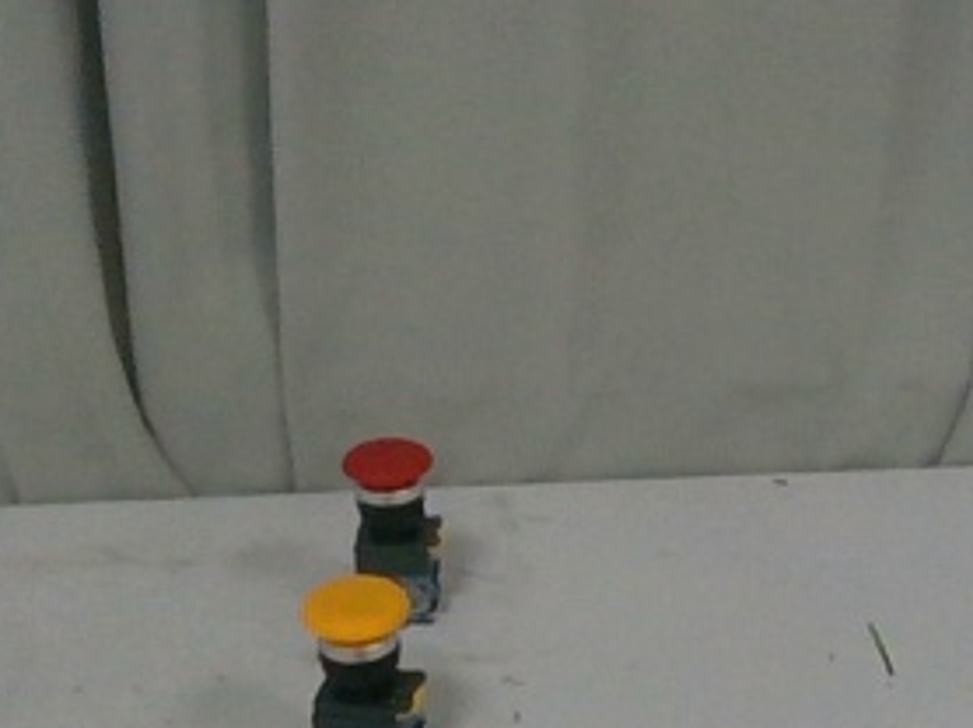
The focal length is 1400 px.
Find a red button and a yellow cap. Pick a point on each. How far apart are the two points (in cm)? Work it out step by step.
Red button: at (386, 467), depth ≈ 58.6 cm
Yellow cap: at (355, 610), depth ≈ 48.4 cm
Difference across the image ≈ 5.7 cm
Depth difference = 58.6 - 48.4 = 10.2 cm
Distance = √(difference across the image² + depth difference²) = √(5.7² + 10.2²) = 11.7 cm
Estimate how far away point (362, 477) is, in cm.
57.9
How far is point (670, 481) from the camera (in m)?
0.72
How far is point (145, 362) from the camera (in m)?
0.67
